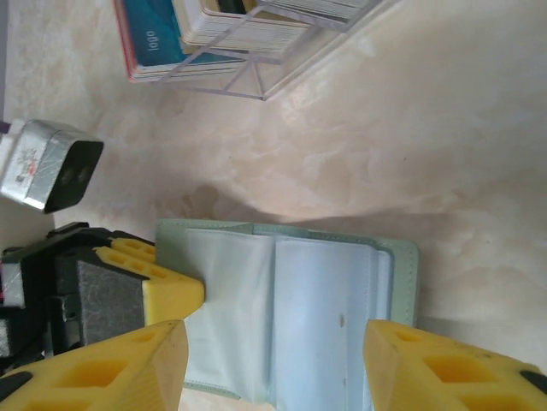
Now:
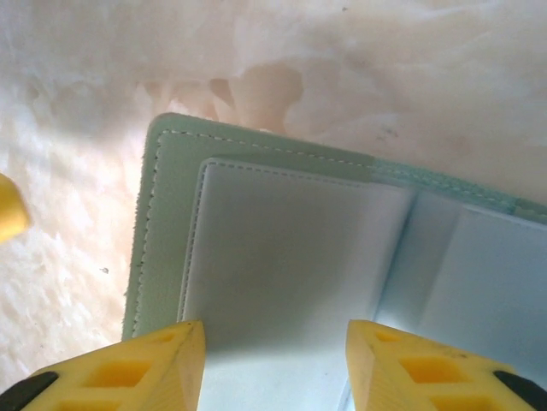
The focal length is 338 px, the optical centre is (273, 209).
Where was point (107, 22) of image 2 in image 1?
[138, 174]
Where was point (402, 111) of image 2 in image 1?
[256, 199]
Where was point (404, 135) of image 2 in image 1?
[258, 210]
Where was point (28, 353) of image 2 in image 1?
hidden
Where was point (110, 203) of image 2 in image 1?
hidden
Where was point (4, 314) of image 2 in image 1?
hidden
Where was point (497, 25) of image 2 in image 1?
[280, 157]
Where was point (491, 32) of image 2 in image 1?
[279, 160]
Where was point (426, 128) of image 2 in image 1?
[265, 205]
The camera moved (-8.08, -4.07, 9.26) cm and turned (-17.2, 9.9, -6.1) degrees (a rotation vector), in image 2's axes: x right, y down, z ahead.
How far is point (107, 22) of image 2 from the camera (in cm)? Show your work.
Match in image 1: (138, 174)
Lens distortion: small
With the camera's turn undone = (138, 174) rotated by (17.2, -9.9, 6.1) degrees = (59, 34)
Disparity in x = 59 − 107 = -48 px
Pixels from centre = 59 − 273 = -214 px
Depth = (focal length × move right − pixels from centre × move ahead) / disparity = (338 × (-8.08) − (-214) × 9.26) / (-48) = (-2731.04 − (-1981.64)) / (-48) = -749.4 / (-48) = 15.6 cm
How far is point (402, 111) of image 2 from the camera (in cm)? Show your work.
Match in image 1: (256, 199)
Lens distortion: small
With the camera's turn undone = (256, 199) rotated by (17.2, -9.9, 6.1) degrees = (200, 86)
Disparity in x = 200 − 402 = -202 px
Pixels from centre = 200 − 273 = -73 px
Depth = (focal length × move right − pixels from centre × move ahead) / disparity = (338 × (-8.08) − (-73) × 9.26) / (-202) = (-2731.04 − (-675.98)) / (-202) = -2055.06 / (-202) = 10.2 cm
